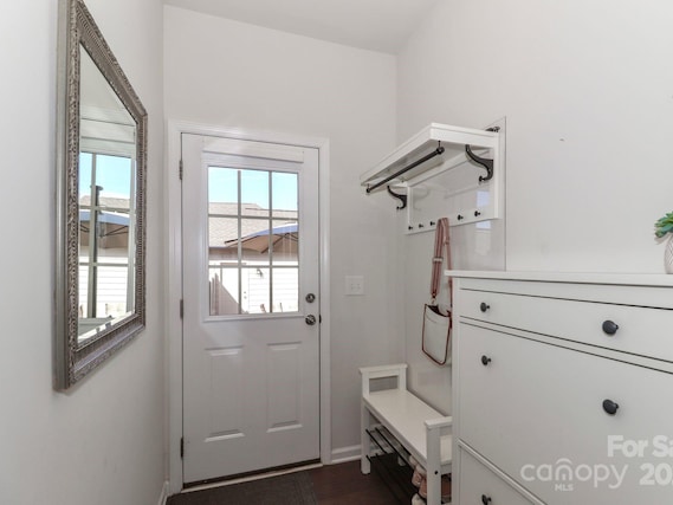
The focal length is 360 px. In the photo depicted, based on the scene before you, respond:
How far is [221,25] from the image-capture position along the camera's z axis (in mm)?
2179

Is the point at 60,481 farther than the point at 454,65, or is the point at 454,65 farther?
the point at 454,65

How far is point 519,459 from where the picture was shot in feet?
3.54

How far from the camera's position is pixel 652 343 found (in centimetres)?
75

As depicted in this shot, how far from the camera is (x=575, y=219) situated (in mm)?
1167

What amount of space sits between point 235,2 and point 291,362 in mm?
2126

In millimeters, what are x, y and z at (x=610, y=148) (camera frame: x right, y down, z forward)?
(832, -315, 1058)

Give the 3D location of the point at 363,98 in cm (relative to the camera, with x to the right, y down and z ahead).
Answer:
(19, -105, 246)

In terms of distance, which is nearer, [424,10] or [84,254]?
[84,254]

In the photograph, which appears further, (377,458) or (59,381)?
(377,458)

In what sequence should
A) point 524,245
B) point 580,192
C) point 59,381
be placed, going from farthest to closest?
point 524,245, point 580,192, point 59,381

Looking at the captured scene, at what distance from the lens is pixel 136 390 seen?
150 centimetres

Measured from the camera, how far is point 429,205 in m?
2.06

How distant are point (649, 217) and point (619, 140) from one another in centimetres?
25

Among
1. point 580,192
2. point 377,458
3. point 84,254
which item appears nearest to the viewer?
point 84,254

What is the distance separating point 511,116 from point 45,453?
1.79m

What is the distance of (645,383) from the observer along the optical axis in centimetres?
76

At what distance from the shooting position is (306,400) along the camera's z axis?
90.5 inches

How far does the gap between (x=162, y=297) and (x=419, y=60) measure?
208 centimetres

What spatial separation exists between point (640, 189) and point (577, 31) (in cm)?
59

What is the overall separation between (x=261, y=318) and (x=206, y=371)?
431 millimetres

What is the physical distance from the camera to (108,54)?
1084 millimetres

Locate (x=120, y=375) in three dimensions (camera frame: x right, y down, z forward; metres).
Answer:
(-0.75, 0.43, 1.29)
